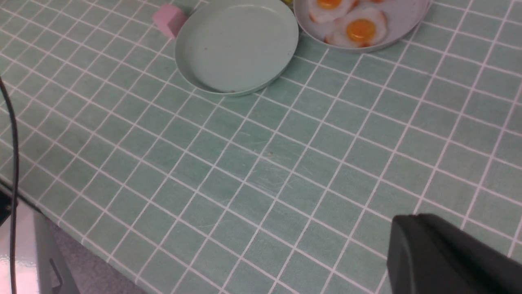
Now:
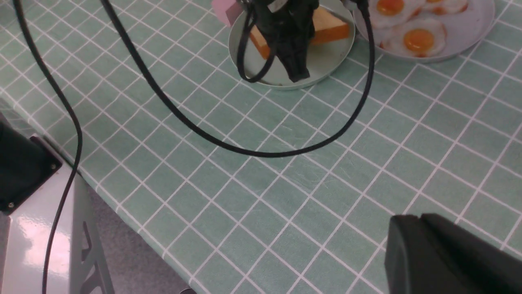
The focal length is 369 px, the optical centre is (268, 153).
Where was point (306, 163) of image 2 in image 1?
[269, 167]
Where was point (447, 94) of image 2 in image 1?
[394, 79]
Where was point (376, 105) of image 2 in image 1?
[328, 100]
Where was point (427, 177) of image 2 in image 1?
[386, 163]
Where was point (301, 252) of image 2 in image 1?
[274, 256]
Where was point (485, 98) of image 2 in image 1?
[430, 78]
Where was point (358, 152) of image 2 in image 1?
[317, 148]
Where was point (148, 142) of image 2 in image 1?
[106, 168]
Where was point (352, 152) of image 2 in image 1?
[312, 149]
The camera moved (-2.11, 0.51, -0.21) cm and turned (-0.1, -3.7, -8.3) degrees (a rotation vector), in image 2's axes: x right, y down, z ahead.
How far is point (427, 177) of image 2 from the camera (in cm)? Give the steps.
In image 1: (386, 163)
Lens distortion: small
With the camera's turn undone = (386, 163) rotated by (0.1, 3.7, 8.3) degrees = (410, 182)
Disparity in x = 410 − 427 = -17 px
Pixels from centre = 410 − 268 = 142 px
Depth = (focal length × move right − pixels from centre × move ahead) ÷ disparity = (369 × (-2.11) − 142 × (-0.21)) ÷ (-17) = (-778.59 − (-29.82)) ÷ (-17) = -748.77 ÷ (-17) = 44.0 cm
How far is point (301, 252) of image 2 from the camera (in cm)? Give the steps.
In image 1: (274, 256)
Lens distortion: small
With the camera's turn undone = (274, 256) rotated by (0.1, 3.7, 8.3) degrees = (283, 257)
Disparity in x = 283 − 301 = -18 px
Pixels from centre = 283 − 268 = 15 px
Depth = (focal length × move right − pixels from centre × move ahead) ÷ disparity = (369 × (-2.11) − 15 × (-0.21)) ÷ (-18) = (-778.59 − (-3.15)) ÷ (-18) = -775.44 ÷ (-18) = 43.1 cm
